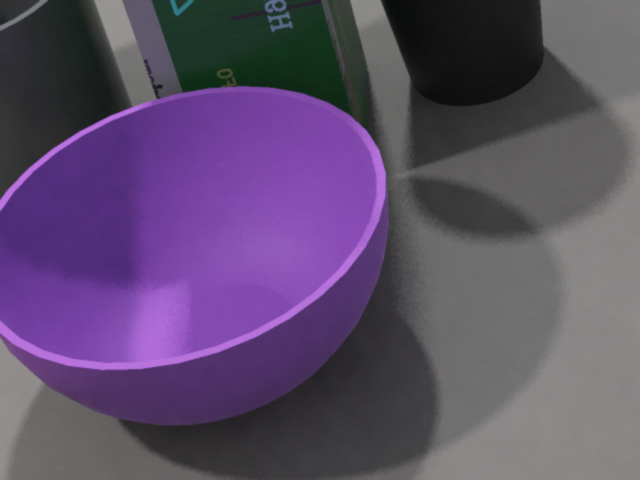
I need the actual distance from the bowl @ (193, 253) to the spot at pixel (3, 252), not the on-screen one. ~7.5cm
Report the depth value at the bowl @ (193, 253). ~72.9cm
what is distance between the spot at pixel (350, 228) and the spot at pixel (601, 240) ~8.8cm
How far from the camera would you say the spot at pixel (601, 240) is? ~69.8cm
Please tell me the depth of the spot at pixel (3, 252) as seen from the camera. ~68.7cm
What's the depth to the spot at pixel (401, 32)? ~76.2cm
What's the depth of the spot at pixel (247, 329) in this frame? ~69.9cm
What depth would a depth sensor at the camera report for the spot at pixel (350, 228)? ~69.6cm
